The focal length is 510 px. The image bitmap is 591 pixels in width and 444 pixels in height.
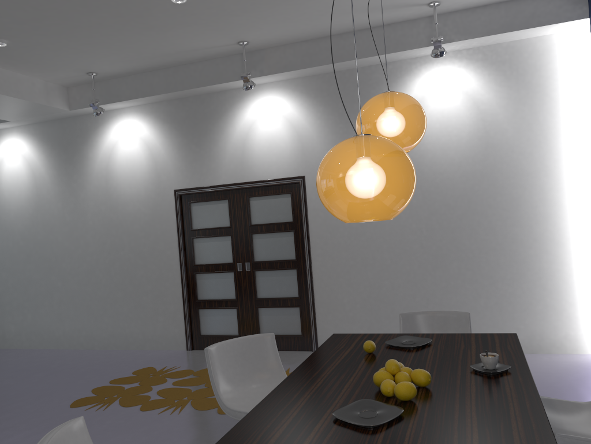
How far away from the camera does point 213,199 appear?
6392 millimetres

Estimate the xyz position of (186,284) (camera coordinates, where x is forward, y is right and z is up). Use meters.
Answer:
(6.52, -1.39, -0.79)

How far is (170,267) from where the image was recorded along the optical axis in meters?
6.60

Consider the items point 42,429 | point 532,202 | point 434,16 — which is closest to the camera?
point 42,429

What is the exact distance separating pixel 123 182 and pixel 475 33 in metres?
4.62

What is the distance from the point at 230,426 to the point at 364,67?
3947mm

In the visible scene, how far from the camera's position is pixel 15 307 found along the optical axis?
7455 millimetres

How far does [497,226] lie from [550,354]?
4.53 feet

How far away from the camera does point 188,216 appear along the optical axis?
651cm

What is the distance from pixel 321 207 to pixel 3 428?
3721 mm

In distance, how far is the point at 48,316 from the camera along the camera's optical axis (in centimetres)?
726

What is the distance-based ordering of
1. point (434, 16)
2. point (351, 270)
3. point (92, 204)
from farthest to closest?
point (92, 204)
point (351, 270)
point (434, 16)

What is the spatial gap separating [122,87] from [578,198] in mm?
5347

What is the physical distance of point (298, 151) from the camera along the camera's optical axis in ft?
19.7

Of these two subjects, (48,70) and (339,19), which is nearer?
(339,19)

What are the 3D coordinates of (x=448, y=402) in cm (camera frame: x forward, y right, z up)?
(203, 61, -72)

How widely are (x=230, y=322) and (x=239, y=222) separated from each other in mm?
1249

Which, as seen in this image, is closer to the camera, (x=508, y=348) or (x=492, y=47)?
(x=508, y=348)

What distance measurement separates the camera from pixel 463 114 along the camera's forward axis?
5.39 meters

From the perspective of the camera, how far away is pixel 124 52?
552 centimetres

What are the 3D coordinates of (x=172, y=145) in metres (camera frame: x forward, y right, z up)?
(6.53, -1.57, 0.97)

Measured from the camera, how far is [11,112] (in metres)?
6.52
